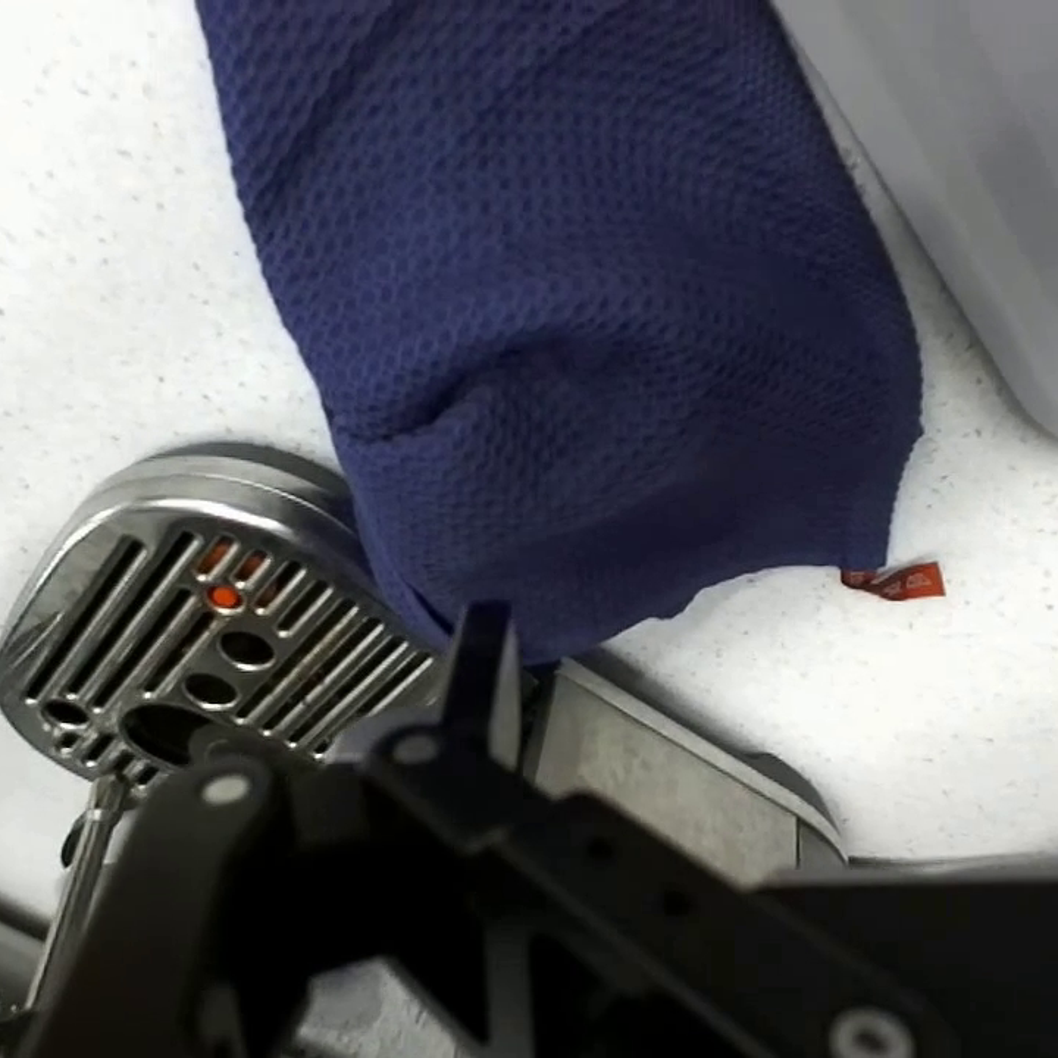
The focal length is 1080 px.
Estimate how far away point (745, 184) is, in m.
0.262
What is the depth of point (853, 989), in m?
0.074
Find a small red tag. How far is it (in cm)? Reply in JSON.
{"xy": [904, 579], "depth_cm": 37.5}
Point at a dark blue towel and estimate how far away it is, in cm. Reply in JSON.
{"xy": [579, 324], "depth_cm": 25.5}
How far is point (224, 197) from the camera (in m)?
0.311
